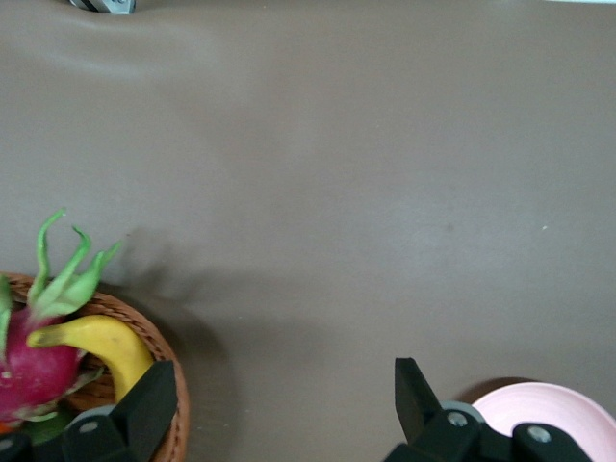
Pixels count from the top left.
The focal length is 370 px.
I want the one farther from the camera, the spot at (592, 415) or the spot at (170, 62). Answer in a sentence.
I'd go with the spot at (170, 62).
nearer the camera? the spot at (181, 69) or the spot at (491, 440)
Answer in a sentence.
The spot at (491, 440) is closest.
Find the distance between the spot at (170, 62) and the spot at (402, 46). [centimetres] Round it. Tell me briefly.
Best guess: 28 centimetres.
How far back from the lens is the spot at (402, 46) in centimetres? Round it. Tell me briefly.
Maybe 44 centimetres.
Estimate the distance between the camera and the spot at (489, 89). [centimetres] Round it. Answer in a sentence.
I'd say 43 centimetres.
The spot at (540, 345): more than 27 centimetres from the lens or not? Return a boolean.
True
